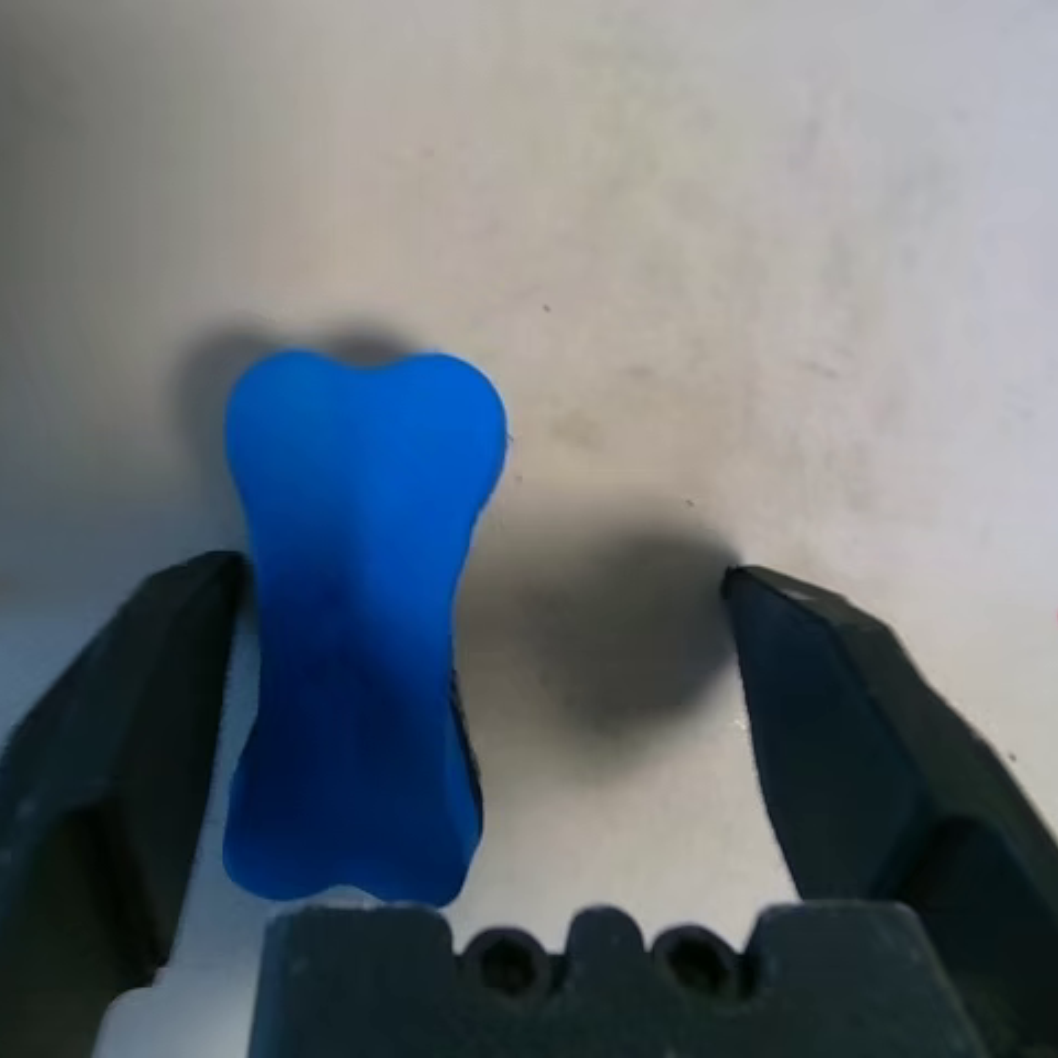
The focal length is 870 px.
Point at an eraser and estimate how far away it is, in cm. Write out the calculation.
Location: (358, 640)
Opposite edges: (358, 890), (368, 367)
Size in the image = √((368 − 358)² + (890 − 367)²) = 523 px
True size ≈ 7.2 cm
Depth = focal length × true size / size in the image = 870 × 7.2 / 523 = 12.0 cm
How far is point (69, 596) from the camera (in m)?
0.132
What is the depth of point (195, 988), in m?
0.140
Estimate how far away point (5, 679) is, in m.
0.134
